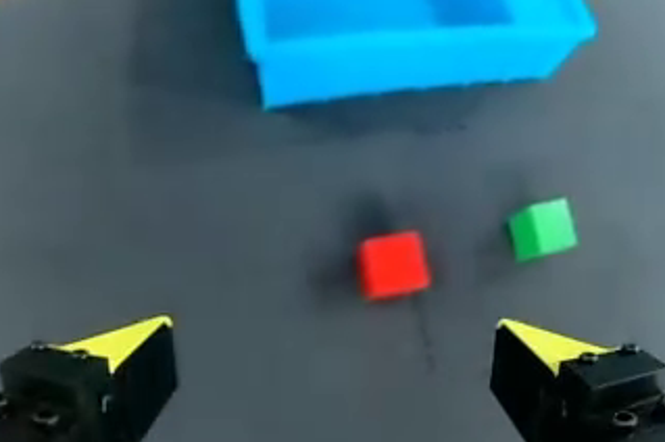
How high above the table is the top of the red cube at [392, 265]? around 3.0 cm
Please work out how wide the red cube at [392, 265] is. around 3.5 cm
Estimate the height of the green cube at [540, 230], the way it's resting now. around 2.9 cm
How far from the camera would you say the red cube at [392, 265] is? around 22.7 cm
